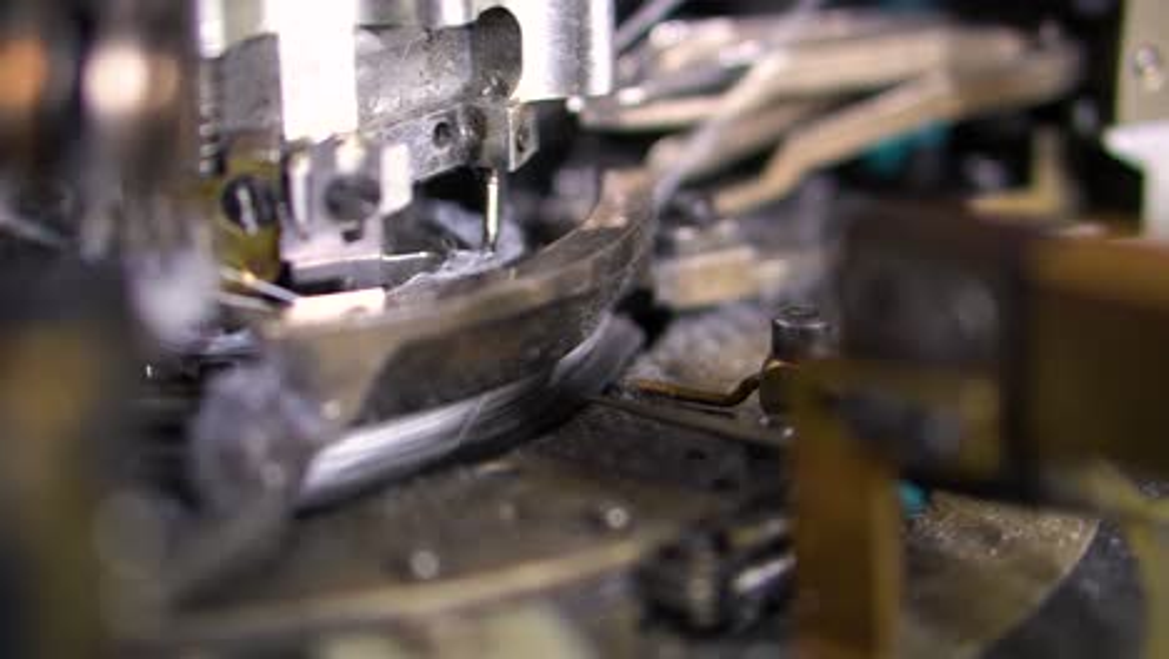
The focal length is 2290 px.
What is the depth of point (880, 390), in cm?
24.8
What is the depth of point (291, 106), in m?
0.300
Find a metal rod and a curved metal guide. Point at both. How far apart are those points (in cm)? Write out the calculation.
Metal rod: pixel (698, 393), depth: about 31.8 cm
Curved metal guide: pixel (470, 318), depth: about 27.1 cm
Difference in the image plane: about 3.1 cm
Depth difference = 31.8 - 27.1 = 4.7 cm
Distance = sqrt(difference in the image plane^2 + depth difference^2) = sqrt(3.1^2 + 4.7^2) = 5.6 cm
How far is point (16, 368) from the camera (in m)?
0.234
